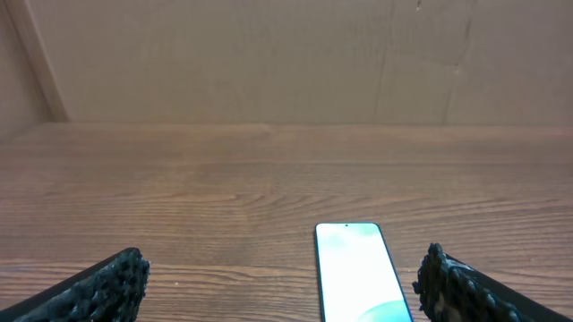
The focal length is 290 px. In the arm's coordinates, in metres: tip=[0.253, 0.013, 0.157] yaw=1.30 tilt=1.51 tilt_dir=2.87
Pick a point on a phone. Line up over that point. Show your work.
Phone: pixel (363, 298)
Spot straight below the gripper: below the image
Error right in the image ≈ 0.071 m
Error up in the image ≈ 0.100 m
Image right, in the arm's axes = (cos(yaw), sin(yaw)) = (cos(1.30), sin(1.30)) = (0.267, 0.964)
Image up, in the arm's axes = (-sin(yaw), cos(yaw)) = (-0.964, 0.267)
Move = error right * image right + error up * image up = 0.071 * (0.267, 0.964) + 0.100 * (-0.964, 0.267) = (-0.077, 0.095) m
Goal = tip + move = (0.253, 0.013) + (-0.077, 0.095) = (0.176, 0.108) m
Distance to move = sqrt((-0.077)^2 + 0.095^2) = 0.122 m
Lined up before the move (within 0.02 m)? 0.122 >= 0.02, so no
